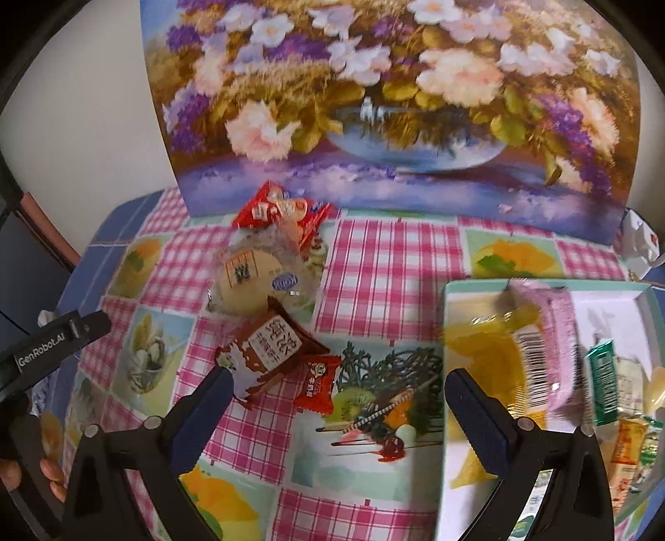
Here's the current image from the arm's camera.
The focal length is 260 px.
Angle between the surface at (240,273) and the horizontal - 27 degrees
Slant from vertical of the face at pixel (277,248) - 60 degrees
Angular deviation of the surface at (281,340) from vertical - 84 degrees
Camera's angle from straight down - 37 degrees
